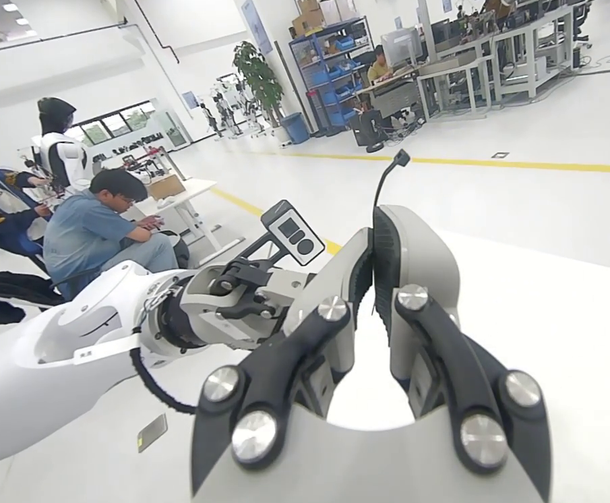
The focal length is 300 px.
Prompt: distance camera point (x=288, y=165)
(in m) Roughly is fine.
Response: Roughly 4.7 m from the viewpoint.

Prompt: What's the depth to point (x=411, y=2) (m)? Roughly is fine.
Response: Roughly 4.3 m from the viewpoint.

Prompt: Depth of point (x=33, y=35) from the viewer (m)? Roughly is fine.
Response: 6.0 m.

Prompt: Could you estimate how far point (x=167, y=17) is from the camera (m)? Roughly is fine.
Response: 6.3 m.

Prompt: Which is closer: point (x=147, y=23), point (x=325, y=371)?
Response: Looks like point (x=325, y=371).

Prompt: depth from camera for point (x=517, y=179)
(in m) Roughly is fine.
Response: About 1.9 m.

